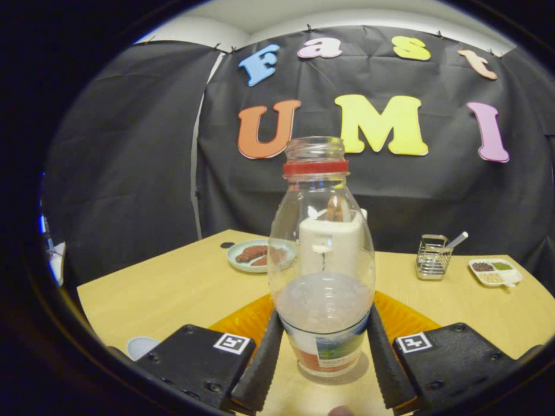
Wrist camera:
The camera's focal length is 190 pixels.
### please estimate depth for the surface at (444, 228)
(Unit: cm)
47

### Camera-to-white cup at (333, 244) range (cm)?
8

### Work out how far the surface at (263, 161) is from the camera's viewpoint. (Unit: cm)
85

### Where along the depth axis is the orange coaster at (407, 318), counting from the camera (cm)?
8

### Checking: how far is the table at (175, 285) from my camera right now (cm)?
43

### What's the straight distance from the table at (175, 285) over to the white cup at (333, 244) (cm)?
51

### How far away from the viewer does the surface at (239, 161) sit (cm)?
93

### How much larger is the depth of the surface at (188, 206) than that of the surface at (354, 344) (cm)?
97

